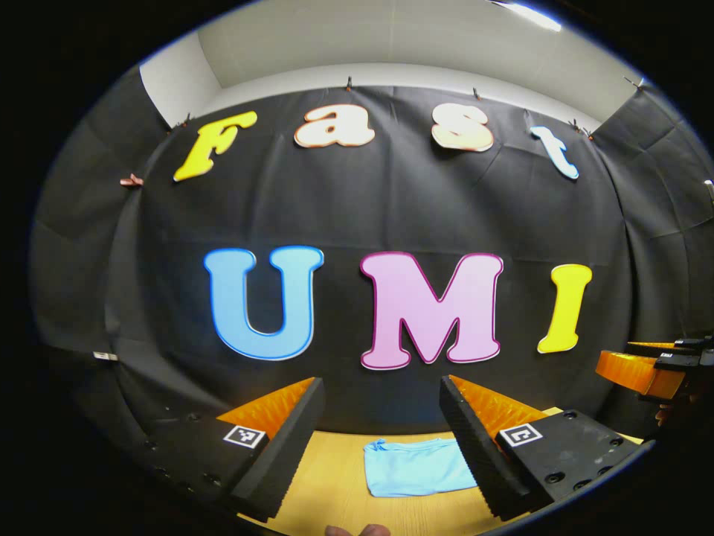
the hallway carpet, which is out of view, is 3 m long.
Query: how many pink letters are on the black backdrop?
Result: just one
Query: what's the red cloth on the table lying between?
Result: the cloth is light blue, not red, and it's lying between the two gripper fingers.
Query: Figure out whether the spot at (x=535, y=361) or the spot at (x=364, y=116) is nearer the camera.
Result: the spot at (x=535, y=361)
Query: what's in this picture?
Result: a fisheye view of a black cloth backdrop with colorful letters spelling fast umi, with gripper fingers in front and a light blue cloth on a wooden table.
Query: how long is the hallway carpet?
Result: the hallway carpet is 3 m long.
